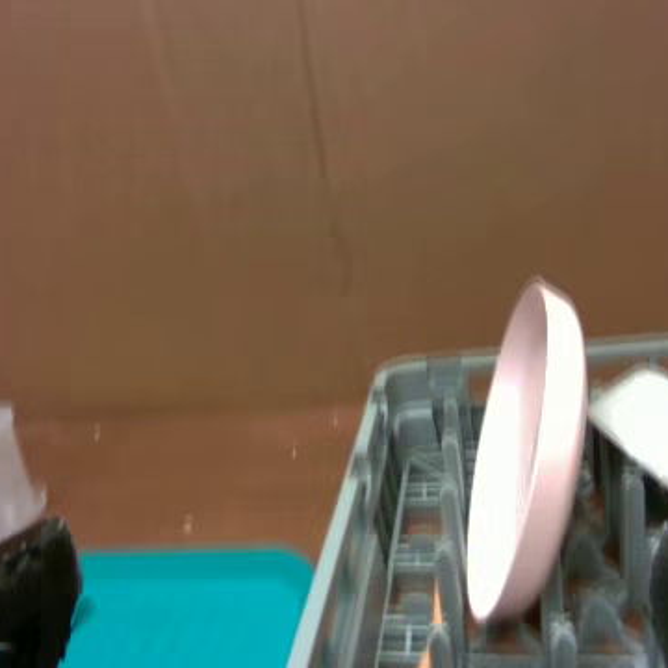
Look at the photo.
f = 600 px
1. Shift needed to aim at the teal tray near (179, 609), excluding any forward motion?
Left 13cm and down 28cm
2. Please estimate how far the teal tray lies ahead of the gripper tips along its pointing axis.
23cm
